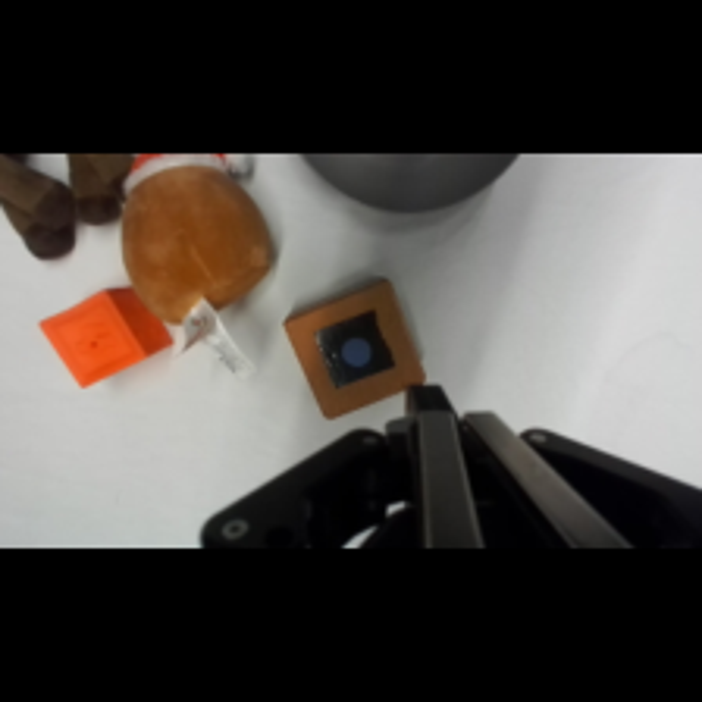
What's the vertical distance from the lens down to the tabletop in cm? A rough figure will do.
33 centimetres.
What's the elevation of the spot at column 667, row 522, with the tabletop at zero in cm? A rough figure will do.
26 centimetres.
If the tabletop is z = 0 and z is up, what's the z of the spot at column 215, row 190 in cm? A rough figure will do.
6 centimetres.
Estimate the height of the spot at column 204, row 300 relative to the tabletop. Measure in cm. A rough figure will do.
7 centimetres.
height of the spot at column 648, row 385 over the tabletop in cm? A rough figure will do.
0 centimetres.
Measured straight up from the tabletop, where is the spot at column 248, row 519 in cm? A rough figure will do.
26 centimetres.
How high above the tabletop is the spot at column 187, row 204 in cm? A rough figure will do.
7 centimetres.
